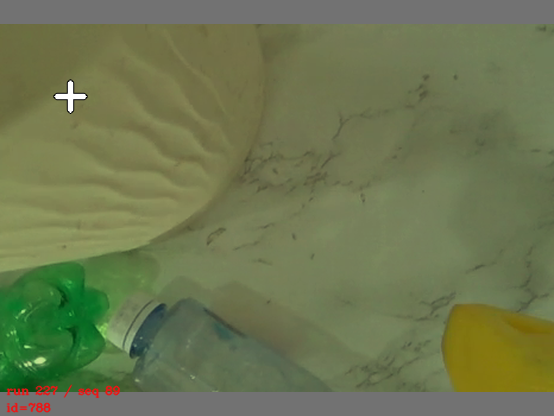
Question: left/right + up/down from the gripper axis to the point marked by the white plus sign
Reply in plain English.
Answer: I'd say 0.03 metres to the left and 0.04 metres up.

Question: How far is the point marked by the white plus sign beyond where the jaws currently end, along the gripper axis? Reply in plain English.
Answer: The point marked by the white plus sign: 0.03 metres.

